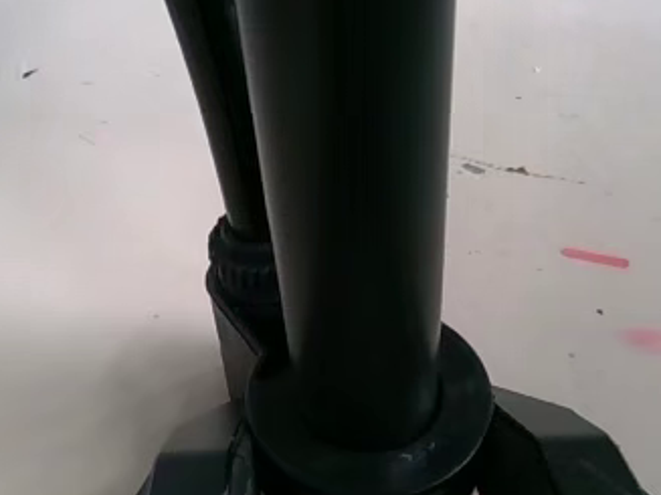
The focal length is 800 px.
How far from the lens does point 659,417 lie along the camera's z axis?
0.111 metres

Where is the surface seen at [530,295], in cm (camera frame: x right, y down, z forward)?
(3.2, 0.8, 12.8)

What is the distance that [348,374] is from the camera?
7.3 centimetres

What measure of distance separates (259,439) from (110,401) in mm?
39

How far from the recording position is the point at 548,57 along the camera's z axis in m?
0.179

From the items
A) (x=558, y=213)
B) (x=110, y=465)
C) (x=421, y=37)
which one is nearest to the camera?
(x=421, y=37)

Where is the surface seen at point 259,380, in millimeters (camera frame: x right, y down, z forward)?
(-8, 15, 86)

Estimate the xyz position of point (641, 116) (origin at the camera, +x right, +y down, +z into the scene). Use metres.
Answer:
(0.062, -0.026, 0.163)

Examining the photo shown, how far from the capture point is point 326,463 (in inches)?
3.07

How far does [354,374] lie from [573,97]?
11.4 cm

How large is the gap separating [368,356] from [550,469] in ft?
0.064

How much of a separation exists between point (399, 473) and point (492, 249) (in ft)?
0.221

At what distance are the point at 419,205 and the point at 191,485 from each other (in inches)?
1.27

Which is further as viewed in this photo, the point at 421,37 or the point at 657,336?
the point at 657,336

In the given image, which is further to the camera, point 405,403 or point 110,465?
point 110,465

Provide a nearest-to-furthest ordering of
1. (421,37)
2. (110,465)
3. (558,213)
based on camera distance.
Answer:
(421,37), (110,465), (558,213)

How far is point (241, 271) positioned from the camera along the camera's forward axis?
0.293 ft

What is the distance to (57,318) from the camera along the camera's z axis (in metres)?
0.121

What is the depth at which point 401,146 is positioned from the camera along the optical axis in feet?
0.199

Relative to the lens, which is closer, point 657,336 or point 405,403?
point 405,403

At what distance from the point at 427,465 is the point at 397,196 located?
0.029 m

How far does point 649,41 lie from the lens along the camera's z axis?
7.21 inches

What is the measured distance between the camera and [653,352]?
120 millimetres
